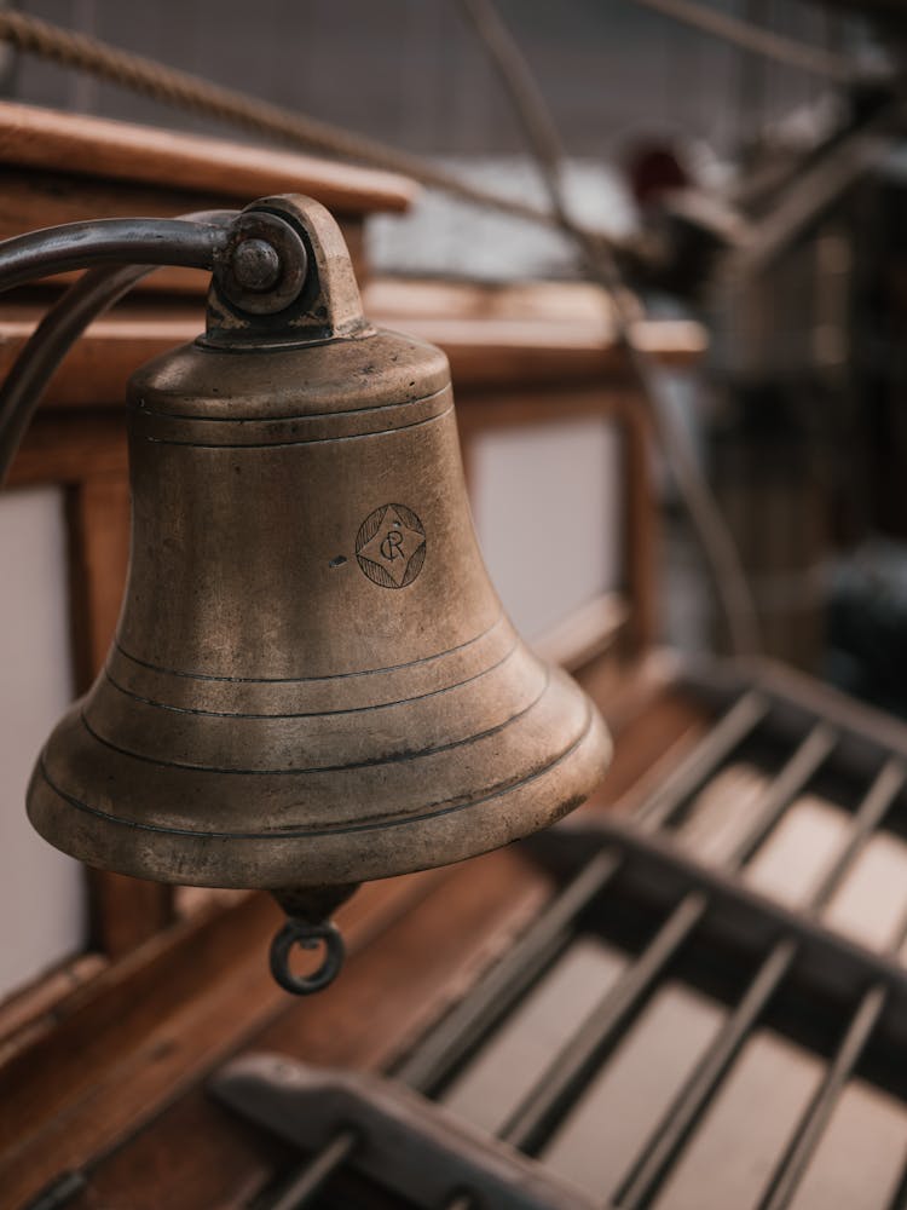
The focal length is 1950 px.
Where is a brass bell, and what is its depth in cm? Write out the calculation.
Pixel: (306, 615)
Opposite edges: (282, 197), (306, 984)
Span in pixels = √((306 - 282)² + (984 - 197)²) = 787 px
Physical span ≈ 28.1 cm
Depth = focal length · physical span / span in pixels = 1950 · 28.1 / 787 = 69.6 cm
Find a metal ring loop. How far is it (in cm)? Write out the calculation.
Pixel: (307, 943)
Opposite edges: (282, 986), (331, 922)
Span in pixels = √((331 - 282)² + (986 - 922)²) = 81 px
Physical span ≈ 3.1 cm
Depth = focal length · physical span / span in pixels = 1950 · 3.1 / 81 = 74.6 cm
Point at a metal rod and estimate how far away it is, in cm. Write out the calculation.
Pixel: (650, 967)
Opposite edges: (515, 1145), (831, 727)
Span in pixels = √((831 - 515)² + (1145 - 727)²) = 524 px
Physical span ≈ 33.3 cm
Depth = focal length · physical span / span in pixels = 1950 · 33.3 / 524 = 123.9 cm
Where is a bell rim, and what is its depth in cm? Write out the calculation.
Pixel: (328, 846)
Opposite edges: (38, 831), (594, 788)
Span in pixels = √((594 - 38)² + (831 - 788)²) = 558 px
Physical span ≈ 19.3 cm
Depth = focal length · physical span / span in pixels = 1950 · 19.3 / 558 = 67.4 cm
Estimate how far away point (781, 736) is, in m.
1.731
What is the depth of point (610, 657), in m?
1.813
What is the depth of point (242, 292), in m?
0.669
